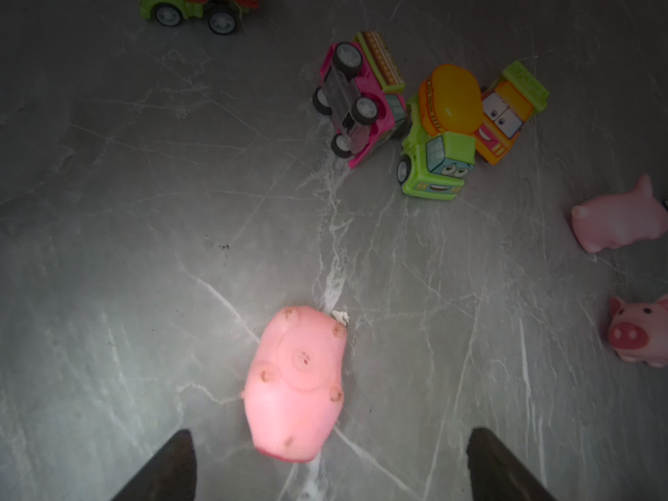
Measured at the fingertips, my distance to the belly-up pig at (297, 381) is 0.022 m.
